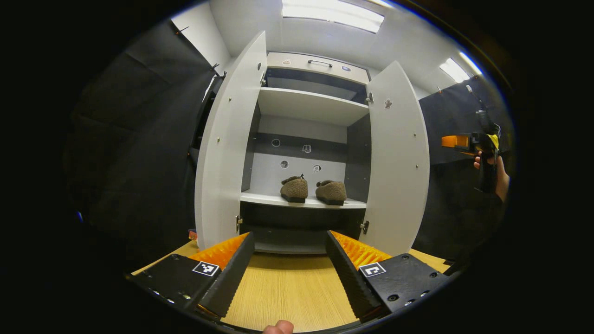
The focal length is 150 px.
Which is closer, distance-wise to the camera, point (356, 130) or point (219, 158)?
point (219, 158)

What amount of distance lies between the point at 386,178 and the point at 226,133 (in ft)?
1.526

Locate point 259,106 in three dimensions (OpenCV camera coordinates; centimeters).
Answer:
(-17.0, -33.1, 62.2)

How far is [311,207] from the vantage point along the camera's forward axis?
18.24 inches

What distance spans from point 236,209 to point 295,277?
33.5 centimetres

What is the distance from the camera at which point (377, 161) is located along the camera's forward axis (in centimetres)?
46.6

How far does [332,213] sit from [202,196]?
0.677 metres

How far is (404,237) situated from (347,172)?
493mm

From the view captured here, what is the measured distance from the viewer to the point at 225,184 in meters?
0.300

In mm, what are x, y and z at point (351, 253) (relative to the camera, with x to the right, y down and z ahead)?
(44, 77, 95)

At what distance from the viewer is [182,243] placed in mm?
695

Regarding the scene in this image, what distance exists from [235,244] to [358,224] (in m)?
0.547

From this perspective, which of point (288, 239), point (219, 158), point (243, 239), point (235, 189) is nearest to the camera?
point (243, 239)

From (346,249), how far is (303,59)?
29.16 inches

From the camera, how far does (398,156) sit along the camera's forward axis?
353mm

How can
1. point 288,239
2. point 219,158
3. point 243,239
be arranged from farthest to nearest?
point 288,239 > point 219,158 > point 243,239

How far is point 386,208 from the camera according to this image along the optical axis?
38.6 cm

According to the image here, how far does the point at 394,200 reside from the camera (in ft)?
1.169

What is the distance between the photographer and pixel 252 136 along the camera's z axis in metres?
0.600

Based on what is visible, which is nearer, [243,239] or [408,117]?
[243,239]

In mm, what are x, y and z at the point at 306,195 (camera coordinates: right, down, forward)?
(30, 94, 448)

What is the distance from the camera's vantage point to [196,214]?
192 millimetres
